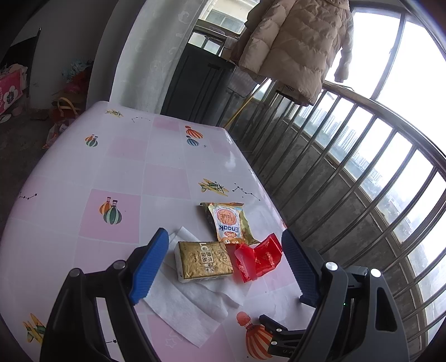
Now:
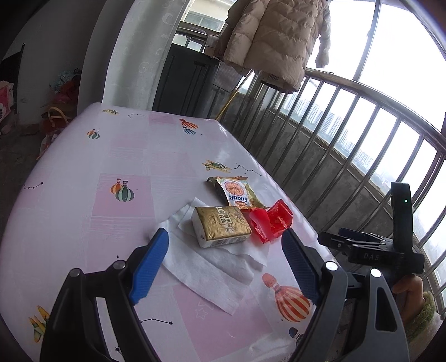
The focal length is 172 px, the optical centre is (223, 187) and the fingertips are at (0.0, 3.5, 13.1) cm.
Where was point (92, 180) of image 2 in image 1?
[83, 197]
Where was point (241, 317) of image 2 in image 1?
[208, 350]
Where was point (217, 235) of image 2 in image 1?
[195, 275]
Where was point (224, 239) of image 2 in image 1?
[202, 278]
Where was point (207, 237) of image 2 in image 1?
[184, 276]
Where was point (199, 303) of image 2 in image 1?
[170, 333]
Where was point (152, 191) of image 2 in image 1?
[141, 213]
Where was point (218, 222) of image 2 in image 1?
[199, 260]
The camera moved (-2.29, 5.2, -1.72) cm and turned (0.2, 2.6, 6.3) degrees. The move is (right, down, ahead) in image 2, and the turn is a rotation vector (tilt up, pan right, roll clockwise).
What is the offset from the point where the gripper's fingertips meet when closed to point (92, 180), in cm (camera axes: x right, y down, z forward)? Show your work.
Same point in image 1: (83, 197)
Lens distortion: too large to triangulate
Estimated depth ≈ 21.5 cm
Right of the camera ≈ -20.6 cm
Down from the camera ≈ -1.0 cm
Offset = (right, down, depth) - fingertips = (-20.6, -1.0, 21.5) - (0.0, 3.5, 13.1) = (-20.6, -4.5, 8.4) cm
If I closed now, would that point be between the fingertips? no
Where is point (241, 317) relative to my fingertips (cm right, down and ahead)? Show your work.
Same point in image 1: (208, 350)
Lens distortion: too large to triangulate
Estimated depth ≈ 15.0 cm
Right of the camera ≈ 2.1 cm
Down from the camera ≈ 14.4 cm
Offset = (right, down, depth) - fingertips = (2.1, 14.4, 15.0) - (0.0, 3.5, 13.1) = (2.1, 10.9, 1.9) cm
If I closed now, would that point be between the fingertips? no
